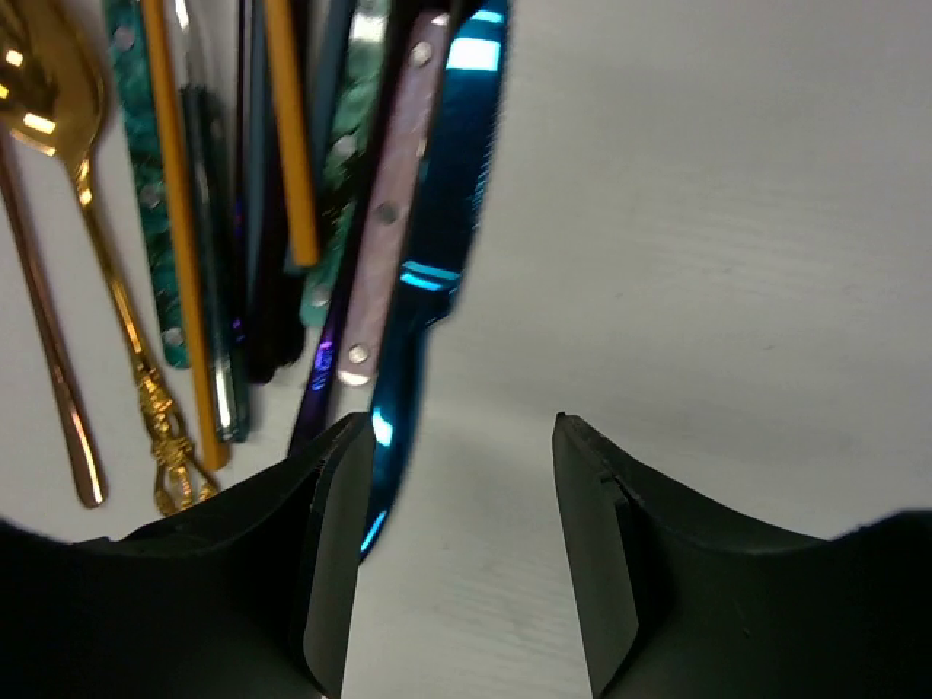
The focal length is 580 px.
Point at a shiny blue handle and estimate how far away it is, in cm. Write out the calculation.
Position in the image: (444, 219)
Edges: (400, 271), (459, 285)
Apparent size = √((459 − 400)² + (285 − 271)²) = 61 px
Physical size ≈ 1.9 cm
Depth = focal length × physical size / apparent size = 580 × 1.9 / 61 = 18.1 cm
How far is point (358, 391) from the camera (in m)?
0.190
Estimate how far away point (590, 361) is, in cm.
18.3
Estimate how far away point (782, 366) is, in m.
0.179
